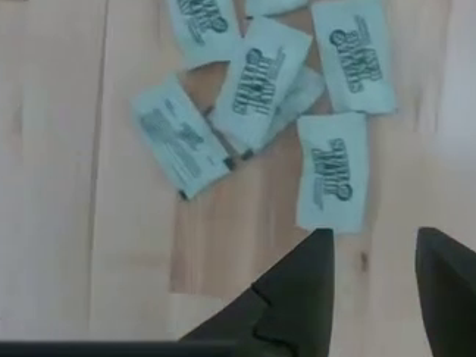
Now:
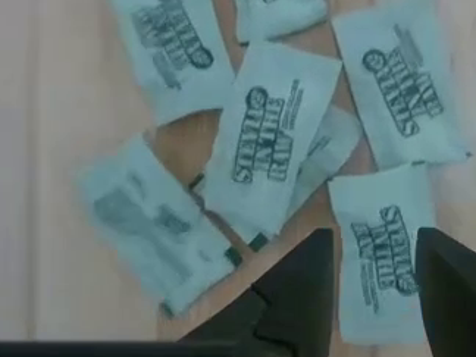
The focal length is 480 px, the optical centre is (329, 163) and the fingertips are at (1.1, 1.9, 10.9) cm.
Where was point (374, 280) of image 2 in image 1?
[322, 188]
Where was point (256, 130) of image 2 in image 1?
[251, 78]
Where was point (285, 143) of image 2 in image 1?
[270, 89]
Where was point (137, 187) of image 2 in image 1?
[169, 110]
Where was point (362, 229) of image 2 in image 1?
[317, 153]
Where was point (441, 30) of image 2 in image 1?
[386, 20]
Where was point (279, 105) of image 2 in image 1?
[268, 62]
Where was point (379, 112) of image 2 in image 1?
[337, 74]
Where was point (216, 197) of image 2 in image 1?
[221, 122]
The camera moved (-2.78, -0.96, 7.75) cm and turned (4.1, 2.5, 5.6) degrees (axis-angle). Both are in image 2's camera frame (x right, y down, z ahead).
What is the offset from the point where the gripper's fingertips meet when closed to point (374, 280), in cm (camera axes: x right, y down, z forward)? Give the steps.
In image 1: (322, 188)
Lens distortion: small
Corrected for the turn = (322, 188) rotated by (-4.1, -2.5, -5.6) degrees = (305, 224)
Shift in x = 305 - 374 = -69 px
Pixels from centre = 305 - 329 = -24 px
Depth = (focal length · move right - pixels from centre · move ahead) / shift = (480 · (-2.78) - (-24) · 7.75) / (-69) = (-1334.4 - (-186)) / (-69) = -1148.4 / (-69) = 16.6 cm
Right of the camera = (x - centre x) · depth / focal length = (374 - 329) · 16.6 / 480 = 1.6 cm
Down from the camera = (y - centre y) · depth / focal length = (280 - 163) · 16.6 / 480 = 4.0 cm
Offset = (right, down, depth) - fingertips = (1.6, 4.0, 16.6) - (1.1, 1.9, 10.9) = (0.5, 2.1, 5.7) cm
Between the fingers? no
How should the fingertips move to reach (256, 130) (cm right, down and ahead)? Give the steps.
In image 1: (251, 78)
Lens distortion: small
Corrected for the turn = (251, 78) rotated by (-4.1, -2.5, -5.6) degrees = (224, 121)
Shift in x = 224 - 256 = -32 px
Pixels from centre = 224 - 329 = -105 px
Depth = (focal length · move right - pixels from centre · move ahead) / shift = (480 · (-2.78) - (-105) · 7.75) / (-32) = (-1334.4 - (-813.75)) / (-32) = -520.65 / (-32) = 16.3 cm
Right of the camera = (x - centre x) · depth / focal length = (256 - 329) · 16.3 / 480 = -2.5 cm
Down from the camera = (y - centre y) · depth / focal length = (130 - 163) · 16.3 / 480 = -1.1 cm
Offset = (right, down, depth) - fingertips = (-2.5, -1.1, 16.3) - (1.1, 1.9, 10.9) = (-3.6, -3.0, 5.4) cm
Between the fingers? no
